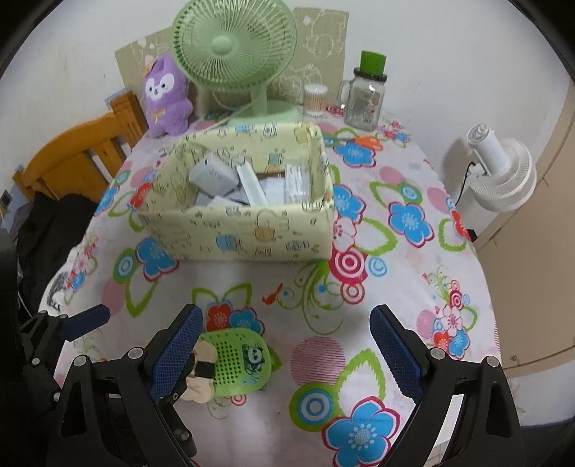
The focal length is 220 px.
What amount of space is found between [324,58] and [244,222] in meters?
0.50

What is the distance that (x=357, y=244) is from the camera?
10.93 inches

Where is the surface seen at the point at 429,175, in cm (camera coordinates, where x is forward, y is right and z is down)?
(35.5, 28.5, -13.9)

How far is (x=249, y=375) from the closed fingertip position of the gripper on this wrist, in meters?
0.12

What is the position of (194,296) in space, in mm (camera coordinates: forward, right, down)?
(246, -109, 61)

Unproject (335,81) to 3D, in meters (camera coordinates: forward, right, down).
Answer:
(0.442, 0.126, -0.424)

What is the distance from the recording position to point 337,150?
38.6 cm

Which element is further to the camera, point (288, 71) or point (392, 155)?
point (288, 71)

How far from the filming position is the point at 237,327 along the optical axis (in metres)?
0.23

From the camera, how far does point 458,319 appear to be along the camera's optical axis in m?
0.21

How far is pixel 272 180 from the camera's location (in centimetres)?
33.0

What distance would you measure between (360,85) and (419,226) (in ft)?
1.00

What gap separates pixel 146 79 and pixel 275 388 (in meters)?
0.66

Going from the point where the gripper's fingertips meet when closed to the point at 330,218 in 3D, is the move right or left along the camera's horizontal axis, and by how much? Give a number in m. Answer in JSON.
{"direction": "right", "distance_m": 0.038}

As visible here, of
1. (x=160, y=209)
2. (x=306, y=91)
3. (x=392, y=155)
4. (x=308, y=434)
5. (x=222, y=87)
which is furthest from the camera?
(x=306, y=91)

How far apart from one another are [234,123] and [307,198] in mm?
313

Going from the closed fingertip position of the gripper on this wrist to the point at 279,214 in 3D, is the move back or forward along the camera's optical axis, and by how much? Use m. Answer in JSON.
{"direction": "forward", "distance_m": 0.056}

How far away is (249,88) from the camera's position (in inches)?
12.66

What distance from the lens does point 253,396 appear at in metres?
0.19

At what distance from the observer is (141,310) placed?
23.5cm

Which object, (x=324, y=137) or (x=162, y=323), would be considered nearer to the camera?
(x=162, y=323)

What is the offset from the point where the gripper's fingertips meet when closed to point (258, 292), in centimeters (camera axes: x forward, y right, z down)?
(11.9, -3.2, 1.6)

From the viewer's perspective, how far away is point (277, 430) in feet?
0.55

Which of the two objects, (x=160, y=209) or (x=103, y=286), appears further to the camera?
(x=103, y=286)

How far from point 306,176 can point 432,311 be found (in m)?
0.24

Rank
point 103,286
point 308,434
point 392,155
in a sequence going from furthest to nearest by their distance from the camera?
point 392,155, point 103,286, point 308,434

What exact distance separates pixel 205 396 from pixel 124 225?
30.5 centimetres
